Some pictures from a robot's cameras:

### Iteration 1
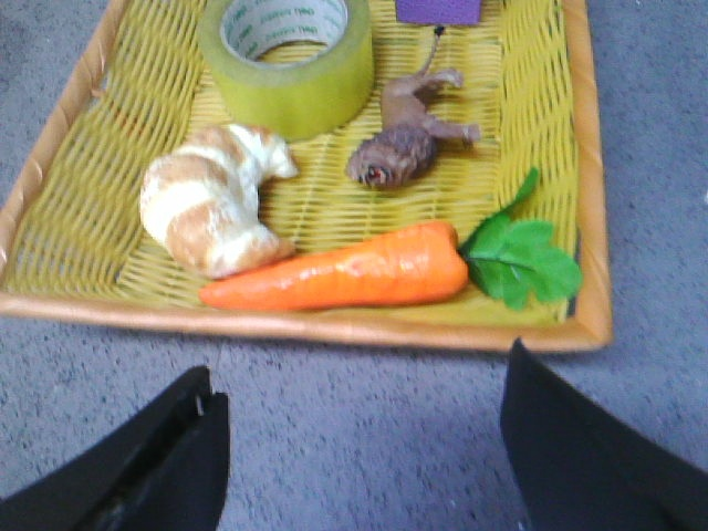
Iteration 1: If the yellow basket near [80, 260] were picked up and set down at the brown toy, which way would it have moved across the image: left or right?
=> Right

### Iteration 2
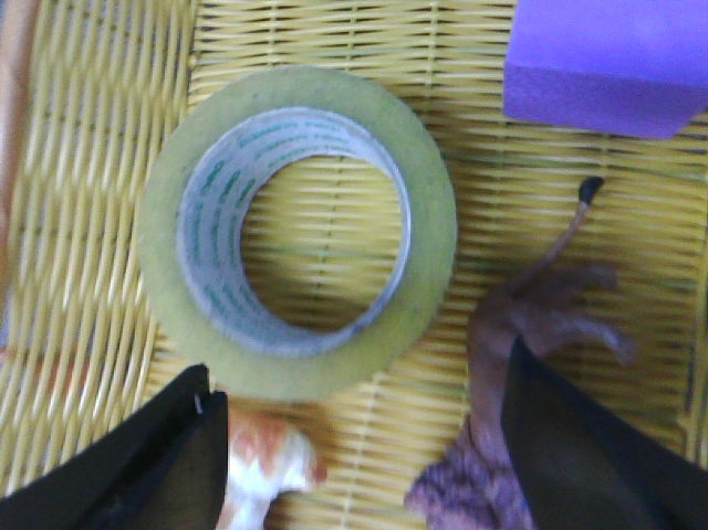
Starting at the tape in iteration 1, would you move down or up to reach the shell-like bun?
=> Down
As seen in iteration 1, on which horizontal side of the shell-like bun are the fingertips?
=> Right
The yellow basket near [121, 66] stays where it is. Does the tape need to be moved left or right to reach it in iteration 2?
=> Left
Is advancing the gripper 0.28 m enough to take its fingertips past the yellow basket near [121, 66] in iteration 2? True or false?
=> True
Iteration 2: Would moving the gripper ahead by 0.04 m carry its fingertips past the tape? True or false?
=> False
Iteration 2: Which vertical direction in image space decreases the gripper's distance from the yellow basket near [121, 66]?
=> Up
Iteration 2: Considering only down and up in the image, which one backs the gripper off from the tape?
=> Down
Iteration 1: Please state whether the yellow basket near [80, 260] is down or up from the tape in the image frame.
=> Down
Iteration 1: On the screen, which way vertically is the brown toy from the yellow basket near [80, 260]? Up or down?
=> Up
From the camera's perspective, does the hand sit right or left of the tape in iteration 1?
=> Right
